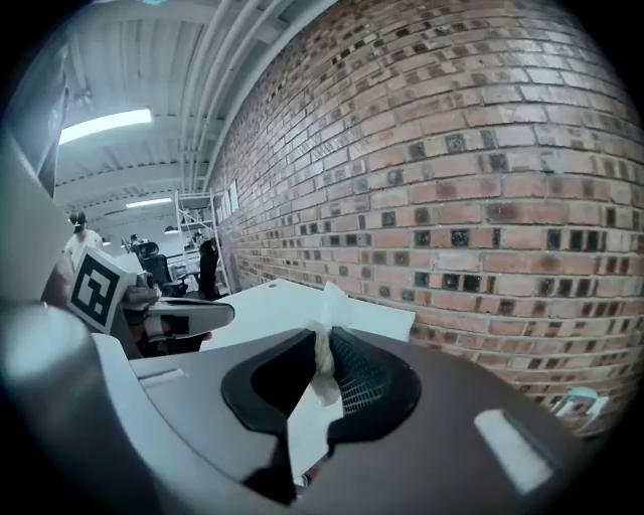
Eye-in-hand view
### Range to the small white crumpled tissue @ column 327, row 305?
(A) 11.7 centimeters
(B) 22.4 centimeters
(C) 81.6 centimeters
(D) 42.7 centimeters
A

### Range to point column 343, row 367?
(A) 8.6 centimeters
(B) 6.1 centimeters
A

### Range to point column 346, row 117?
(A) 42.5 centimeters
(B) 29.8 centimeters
A

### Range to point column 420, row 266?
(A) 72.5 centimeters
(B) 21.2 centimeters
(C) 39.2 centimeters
C

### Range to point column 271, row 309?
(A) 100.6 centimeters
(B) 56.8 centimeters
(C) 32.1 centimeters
B

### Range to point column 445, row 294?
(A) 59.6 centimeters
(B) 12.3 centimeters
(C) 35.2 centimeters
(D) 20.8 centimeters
C

